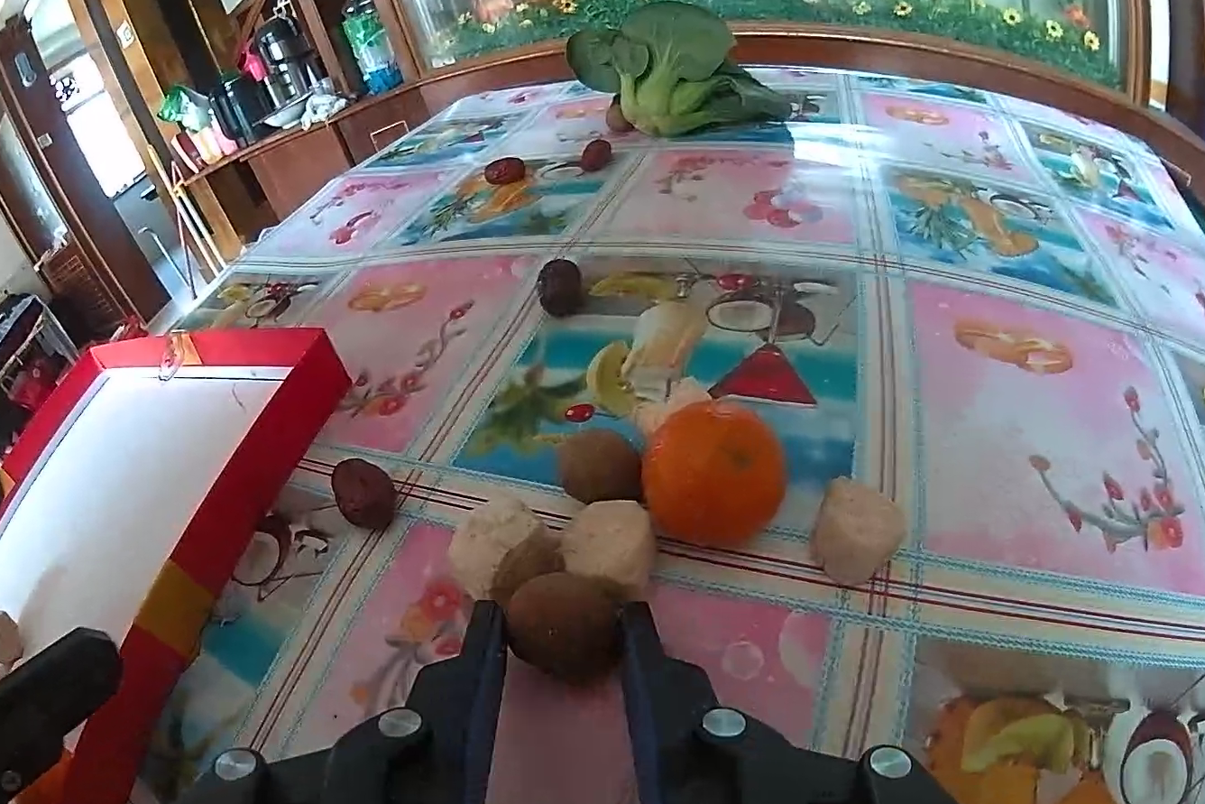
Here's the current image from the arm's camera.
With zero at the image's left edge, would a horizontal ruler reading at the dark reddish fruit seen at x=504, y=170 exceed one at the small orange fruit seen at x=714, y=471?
No.
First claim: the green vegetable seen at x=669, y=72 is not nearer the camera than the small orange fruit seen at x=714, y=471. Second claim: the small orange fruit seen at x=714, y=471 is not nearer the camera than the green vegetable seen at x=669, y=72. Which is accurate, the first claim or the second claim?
The first claim.
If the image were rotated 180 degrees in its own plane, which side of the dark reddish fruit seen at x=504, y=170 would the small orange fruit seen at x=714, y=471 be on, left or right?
Left.
